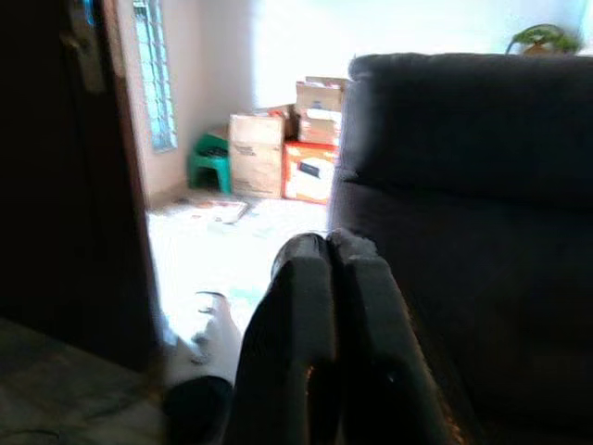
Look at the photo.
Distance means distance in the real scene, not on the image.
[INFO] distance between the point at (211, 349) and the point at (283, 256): 931 mm
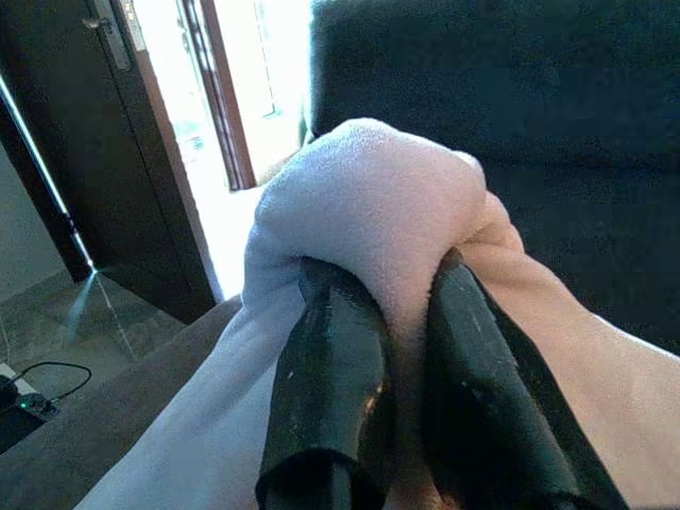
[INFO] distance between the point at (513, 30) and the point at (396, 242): 423 mm
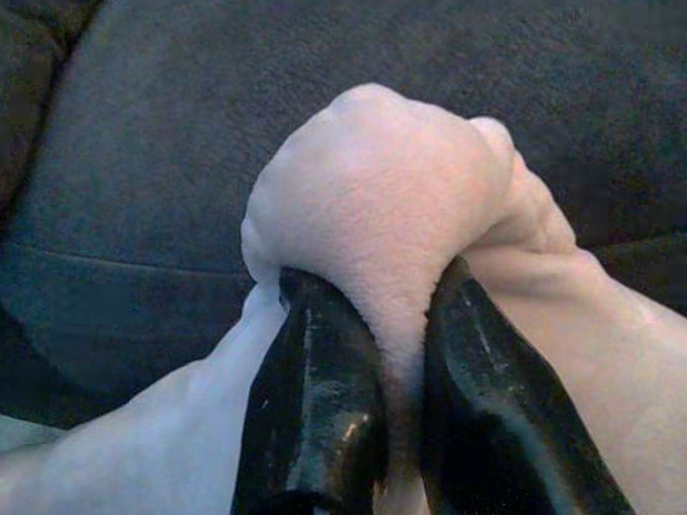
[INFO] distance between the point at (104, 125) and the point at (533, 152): 190 mm
